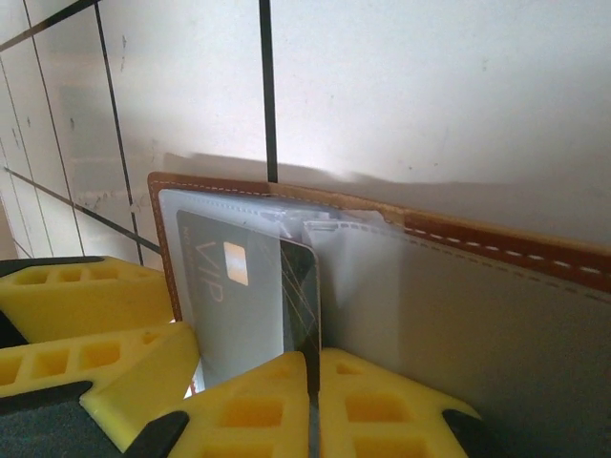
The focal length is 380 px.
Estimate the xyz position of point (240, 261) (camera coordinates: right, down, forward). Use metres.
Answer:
(-0.017, 0.008, 0.102)

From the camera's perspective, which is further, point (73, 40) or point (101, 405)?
point (73, 40)

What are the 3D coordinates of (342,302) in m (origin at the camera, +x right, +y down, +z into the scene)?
(0.009, 0.016, 0.089)

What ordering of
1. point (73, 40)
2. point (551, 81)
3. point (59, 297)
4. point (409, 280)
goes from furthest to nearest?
point (73, 40), point (59, 297), point (409, 280), point (551, 81)

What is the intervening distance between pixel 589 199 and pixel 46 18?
0.24m

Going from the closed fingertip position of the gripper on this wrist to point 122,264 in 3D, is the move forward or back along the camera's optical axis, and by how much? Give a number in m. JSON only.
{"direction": "forward", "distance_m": 0.061}

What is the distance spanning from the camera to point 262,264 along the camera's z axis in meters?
0.10

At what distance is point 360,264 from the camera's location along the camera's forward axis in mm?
82

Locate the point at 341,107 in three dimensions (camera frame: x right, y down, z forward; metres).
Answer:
(0.008, -0.026, 0.079)

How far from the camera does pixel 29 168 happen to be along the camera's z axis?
0.31 m

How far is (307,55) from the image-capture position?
8.1 cm

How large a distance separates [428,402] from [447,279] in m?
0.02

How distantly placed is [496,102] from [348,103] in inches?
1.14

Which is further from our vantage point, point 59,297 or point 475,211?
point 59,297

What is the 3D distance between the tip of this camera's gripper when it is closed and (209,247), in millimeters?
46

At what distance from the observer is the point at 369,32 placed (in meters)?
0.07

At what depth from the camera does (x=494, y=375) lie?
0.07m

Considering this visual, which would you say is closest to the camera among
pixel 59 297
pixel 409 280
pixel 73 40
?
pixel 409 280

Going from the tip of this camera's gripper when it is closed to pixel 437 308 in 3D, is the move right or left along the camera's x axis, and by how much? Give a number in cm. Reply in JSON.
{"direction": "right", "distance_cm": 2.4}

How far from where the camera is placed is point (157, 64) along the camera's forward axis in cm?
12.6

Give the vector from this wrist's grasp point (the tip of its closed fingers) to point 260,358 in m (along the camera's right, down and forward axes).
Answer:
(-0.015, 0.001, 0.013)

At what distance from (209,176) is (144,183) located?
0.05 m

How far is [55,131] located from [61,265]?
0.12 meters

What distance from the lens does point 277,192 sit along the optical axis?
0.10 meters

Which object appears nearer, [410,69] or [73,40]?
[410,69]

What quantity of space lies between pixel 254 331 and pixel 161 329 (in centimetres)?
3.5

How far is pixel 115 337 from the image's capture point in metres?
0.11
